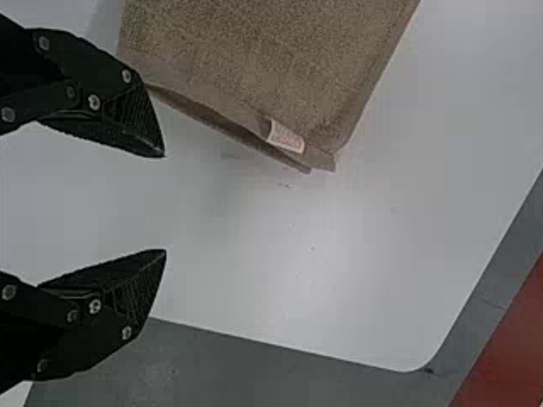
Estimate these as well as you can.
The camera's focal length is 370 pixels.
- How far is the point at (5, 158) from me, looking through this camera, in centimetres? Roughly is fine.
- 23 centimetres
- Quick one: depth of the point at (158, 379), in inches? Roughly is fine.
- 51 inches
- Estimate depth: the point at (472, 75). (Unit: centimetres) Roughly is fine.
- 32 centimetres
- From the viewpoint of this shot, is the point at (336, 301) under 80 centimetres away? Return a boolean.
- true
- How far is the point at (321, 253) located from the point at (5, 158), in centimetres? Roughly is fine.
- 23 centimetres
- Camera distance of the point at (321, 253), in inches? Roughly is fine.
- 13 inches
